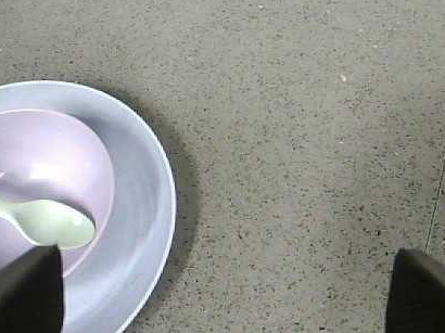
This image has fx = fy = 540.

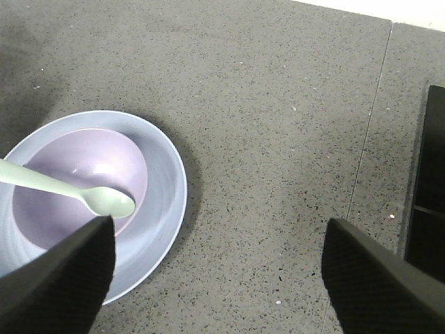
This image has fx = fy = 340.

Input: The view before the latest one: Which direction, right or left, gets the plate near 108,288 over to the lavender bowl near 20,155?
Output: left
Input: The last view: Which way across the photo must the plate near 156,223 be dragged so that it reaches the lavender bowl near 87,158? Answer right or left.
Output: left
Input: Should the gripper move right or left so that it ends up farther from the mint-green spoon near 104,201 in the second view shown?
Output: right
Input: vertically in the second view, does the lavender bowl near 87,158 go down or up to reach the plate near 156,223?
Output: down
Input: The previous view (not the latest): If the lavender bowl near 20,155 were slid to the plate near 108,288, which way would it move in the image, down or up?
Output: down
